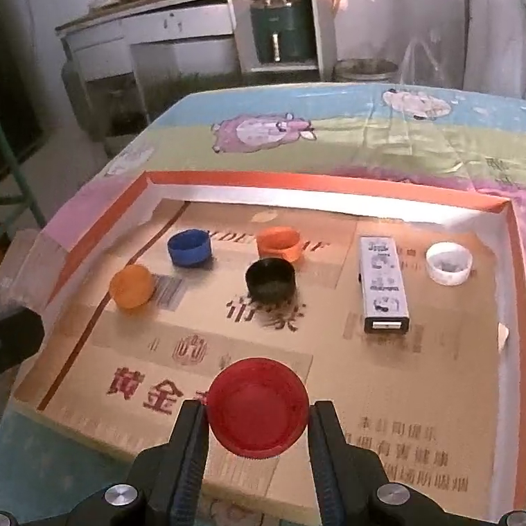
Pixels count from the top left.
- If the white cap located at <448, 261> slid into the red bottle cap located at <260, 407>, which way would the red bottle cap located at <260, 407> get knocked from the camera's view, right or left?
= left
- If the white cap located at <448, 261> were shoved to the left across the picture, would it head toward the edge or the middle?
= the middle
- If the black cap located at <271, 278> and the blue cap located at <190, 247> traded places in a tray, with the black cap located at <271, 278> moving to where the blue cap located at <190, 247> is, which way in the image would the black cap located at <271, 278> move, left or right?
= left
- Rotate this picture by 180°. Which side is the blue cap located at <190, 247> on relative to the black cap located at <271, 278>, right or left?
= right
